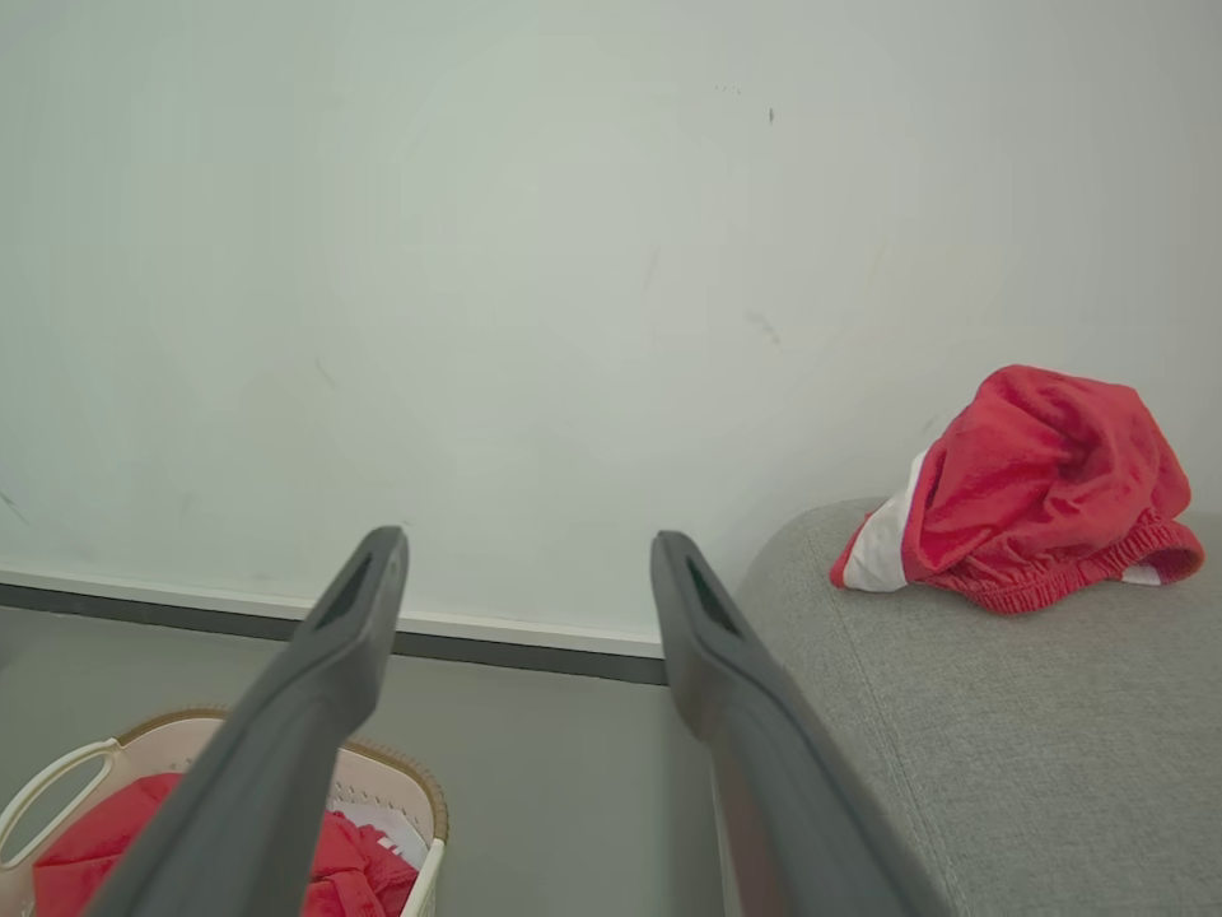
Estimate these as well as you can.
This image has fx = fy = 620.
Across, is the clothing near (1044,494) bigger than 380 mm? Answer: No
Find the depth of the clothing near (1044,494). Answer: 313 mm
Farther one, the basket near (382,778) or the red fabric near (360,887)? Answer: The basket
